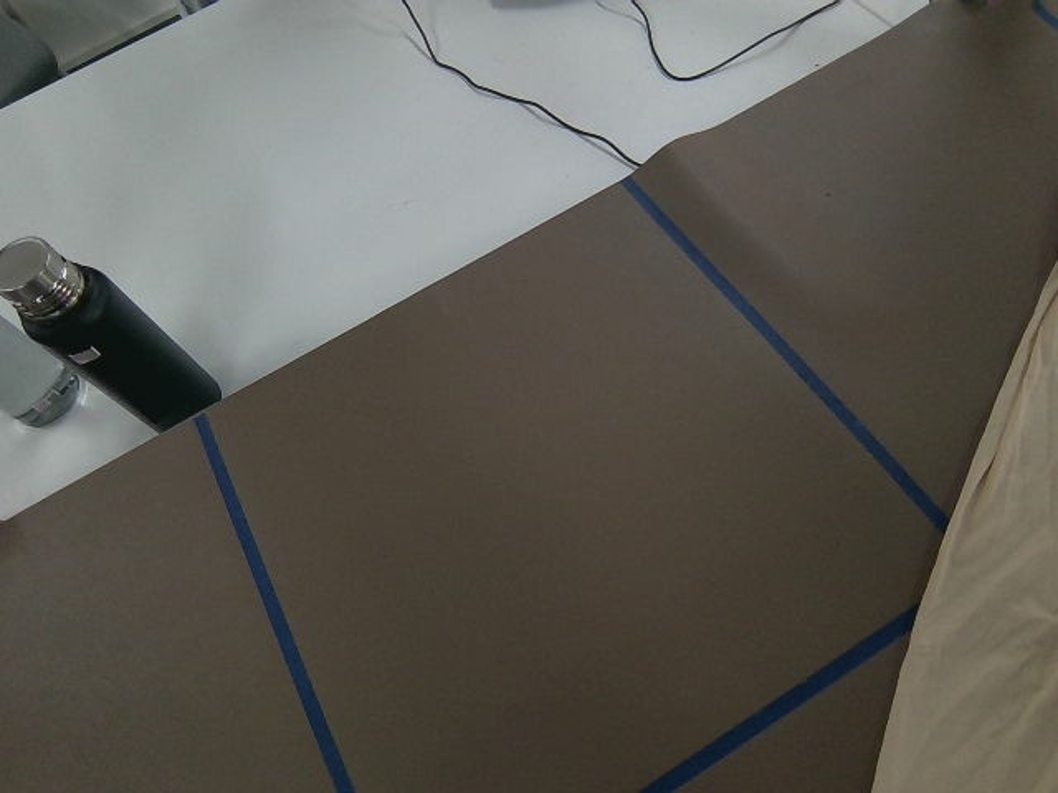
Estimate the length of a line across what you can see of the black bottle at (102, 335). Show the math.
True size ~ 6.3 cm
Endpoints: (78, 368), (128, 300)
Size in the image = sqrt((128 - 78)**2 + (368 - 300)**2) = 84 px
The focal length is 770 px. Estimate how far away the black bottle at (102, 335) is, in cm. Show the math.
Distance = focal length * true size / size in the image = 770 * 6.3 / 84 = 57.8 cm
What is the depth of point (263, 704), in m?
0.493
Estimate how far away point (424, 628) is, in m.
0.502
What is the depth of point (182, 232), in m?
0.846
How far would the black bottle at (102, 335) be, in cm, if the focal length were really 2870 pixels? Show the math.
Distance = focal length * true size / size in the image = 2870 * 6.3 / 84 = 215.2 cm
